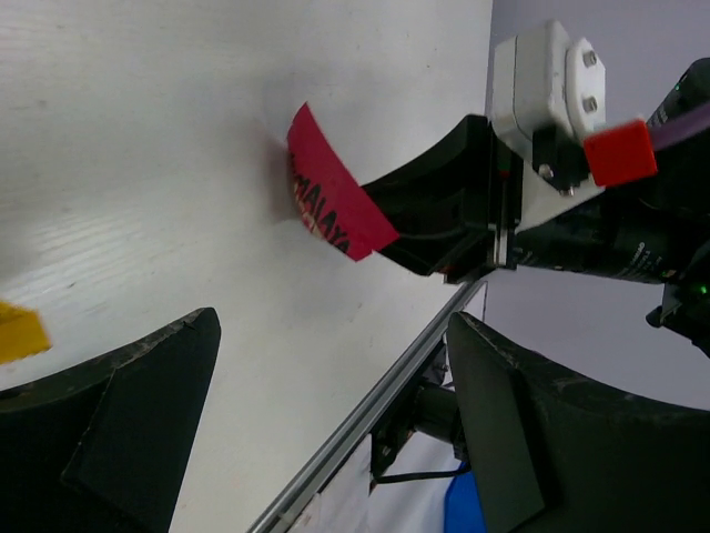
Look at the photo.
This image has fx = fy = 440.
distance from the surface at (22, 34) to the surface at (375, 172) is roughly 10 in
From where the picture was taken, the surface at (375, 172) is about 15 in away.
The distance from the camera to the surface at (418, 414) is 21 in.
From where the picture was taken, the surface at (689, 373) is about 25 in away.
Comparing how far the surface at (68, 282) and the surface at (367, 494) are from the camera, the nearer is the surface at (68, 282).
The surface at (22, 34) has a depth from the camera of 6 in.
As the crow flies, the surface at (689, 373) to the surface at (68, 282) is 31 in.
